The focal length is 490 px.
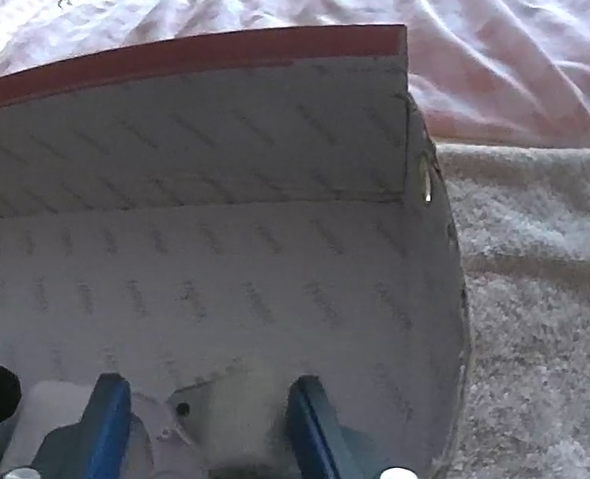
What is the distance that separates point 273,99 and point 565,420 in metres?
0.162

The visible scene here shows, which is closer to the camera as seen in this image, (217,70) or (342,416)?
(342,416)

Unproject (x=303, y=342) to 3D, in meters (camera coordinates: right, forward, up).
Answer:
(0.004, 0.178, -0.038)

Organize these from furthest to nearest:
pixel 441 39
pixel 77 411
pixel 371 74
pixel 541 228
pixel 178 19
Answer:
pixel 178 19, pixel 441 39, pixel 541 228, pixel 371 74, pixel 77 411

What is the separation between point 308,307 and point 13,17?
76.5 centimetres

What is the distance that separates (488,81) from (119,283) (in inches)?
10.08

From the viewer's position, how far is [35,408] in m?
0.147

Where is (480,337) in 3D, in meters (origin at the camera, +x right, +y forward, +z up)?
(0.072, 0.173, -0.036)

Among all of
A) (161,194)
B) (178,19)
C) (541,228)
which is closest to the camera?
(541,228)

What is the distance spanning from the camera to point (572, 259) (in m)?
0.187

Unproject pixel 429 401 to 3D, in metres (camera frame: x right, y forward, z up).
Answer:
(0.047, 0.153, -0.053)

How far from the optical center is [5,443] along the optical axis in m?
0.146

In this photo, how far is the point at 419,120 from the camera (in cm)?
16.8

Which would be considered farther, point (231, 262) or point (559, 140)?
point (559, 140)

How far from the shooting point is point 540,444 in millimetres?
141

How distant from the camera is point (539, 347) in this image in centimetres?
16.5

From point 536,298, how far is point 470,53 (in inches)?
7.90

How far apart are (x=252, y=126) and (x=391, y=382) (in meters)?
0.114

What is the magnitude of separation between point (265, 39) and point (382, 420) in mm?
138

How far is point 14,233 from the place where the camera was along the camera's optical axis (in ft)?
0.798

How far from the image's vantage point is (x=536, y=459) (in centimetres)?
13.7

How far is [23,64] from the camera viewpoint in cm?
43.1
